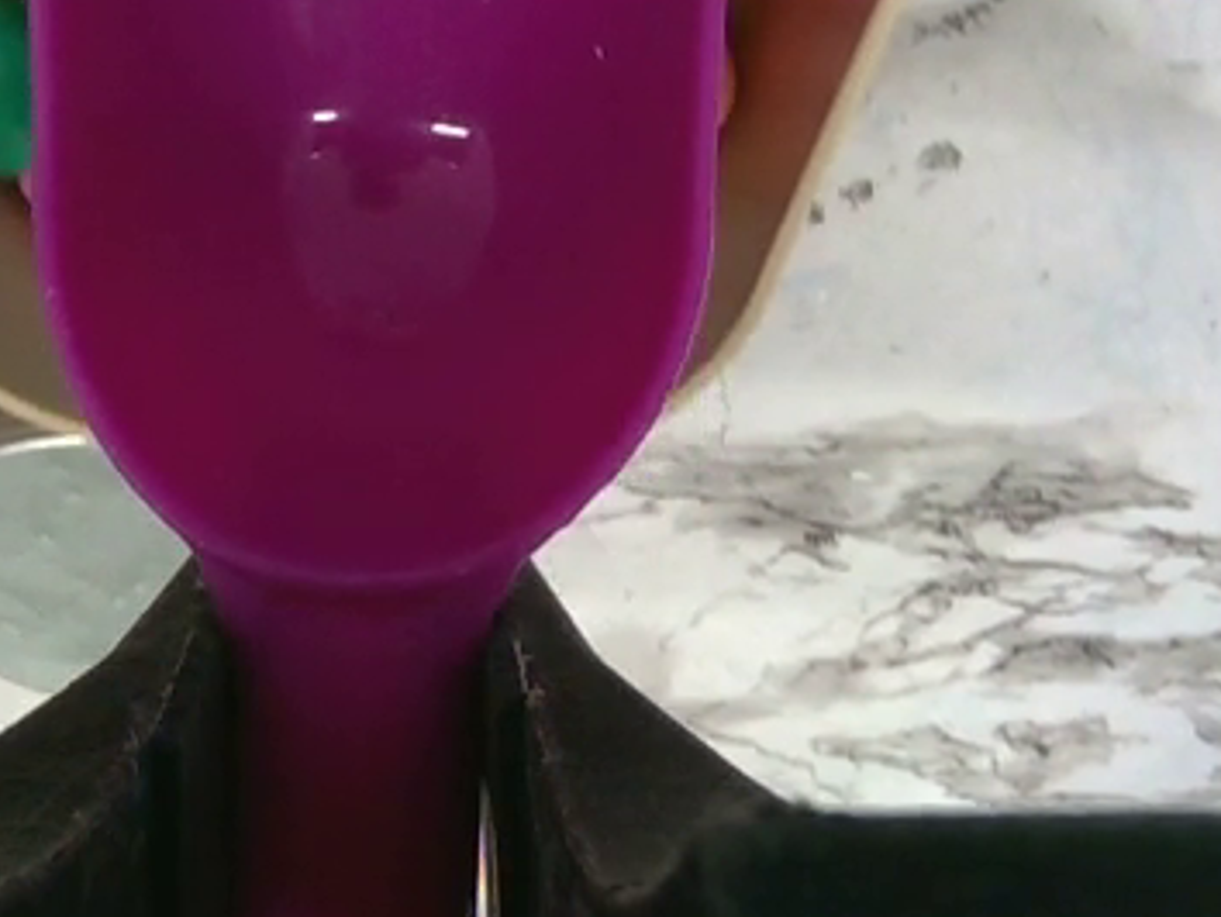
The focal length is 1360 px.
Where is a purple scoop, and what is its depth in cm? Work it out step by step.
Pixel: (374, 77)
Endpoints: (77, 389), (667, 389)
Span in pixels = 667 − 77 = 590 px
True span ≈ 5.1 cm
Depth = focal length × true span ÷ span in pixels = 1360 × 5.1 ÷ 590 = 11.8 cm
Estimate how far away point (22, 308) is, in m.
0.17
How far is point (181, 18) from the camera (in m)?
0.12
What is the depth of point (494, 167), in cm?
12.4
